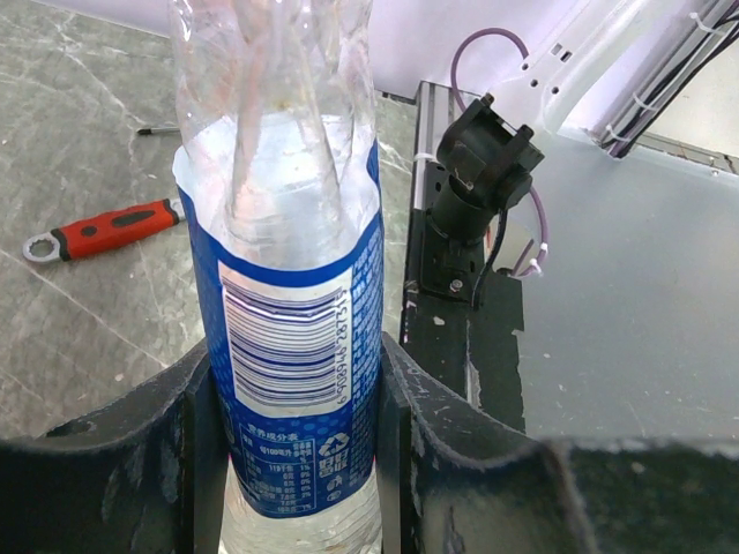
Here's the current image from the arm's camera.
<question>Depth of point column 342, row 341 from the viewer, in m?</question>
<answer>0.098 meters</answer>
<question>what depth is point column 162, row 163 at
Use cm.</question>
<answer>52.0 centimeters</answer>
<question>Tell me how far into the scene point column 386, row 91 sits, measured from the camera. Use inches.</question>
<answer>30.0 inches</answer>
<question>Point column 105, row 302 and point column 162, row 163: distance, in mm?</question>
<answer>183 millimeters</answer>
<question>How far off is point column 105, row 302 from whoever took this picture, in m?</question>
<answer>0.409 meters</answer>
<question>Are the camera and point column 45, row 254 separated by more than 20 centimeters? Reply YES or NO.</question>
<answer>YES</answer>
